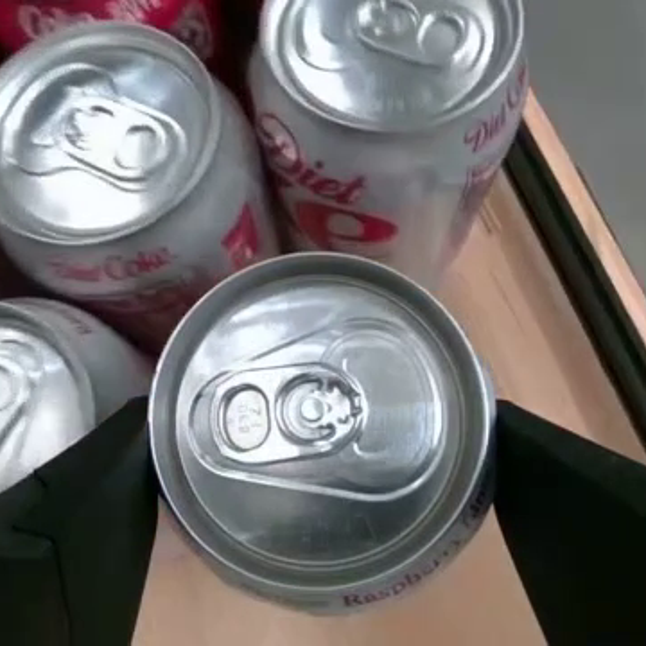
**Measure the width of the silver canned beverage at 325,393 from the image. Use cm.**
Maybe 5.6 cm.

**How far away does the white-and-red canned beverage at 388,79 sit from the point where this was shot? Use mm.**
118 mm from the camera.

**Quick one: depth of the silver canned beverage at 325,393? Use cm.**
9.7 cm or so.

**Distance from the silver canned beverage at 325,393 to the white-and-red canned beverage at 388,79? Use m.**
0.066 m

